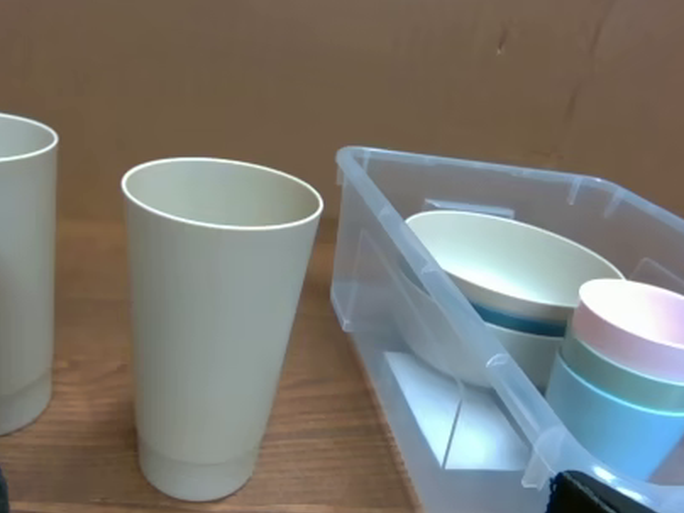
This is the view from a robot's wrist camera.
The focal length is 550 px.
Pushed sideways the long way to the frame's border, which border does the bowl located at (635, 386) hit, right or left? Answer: left
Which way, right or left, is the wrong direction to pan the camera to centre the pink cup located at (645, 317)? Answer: left
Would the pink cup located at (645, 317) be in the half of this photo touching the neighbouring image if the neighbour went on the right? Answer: yes
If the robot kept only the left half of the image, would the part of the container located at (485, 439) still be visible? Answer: no
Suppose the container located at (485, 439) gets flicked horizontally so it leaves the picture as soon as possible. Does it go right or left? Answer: right
